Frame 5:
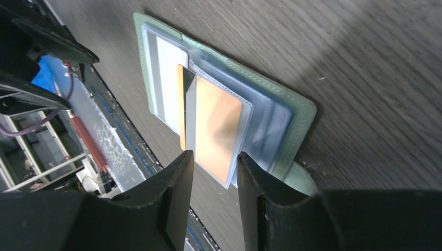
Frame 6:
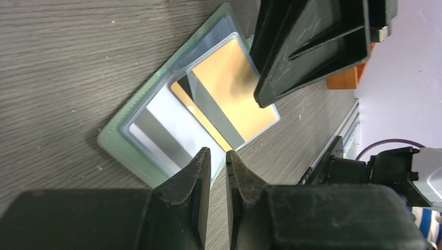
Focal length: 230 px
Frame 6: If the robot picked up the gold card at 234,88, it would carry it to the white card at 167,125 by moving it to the left in the frame.
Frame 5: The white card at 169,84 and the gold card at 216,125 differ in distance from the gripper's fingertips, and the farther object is the white card.
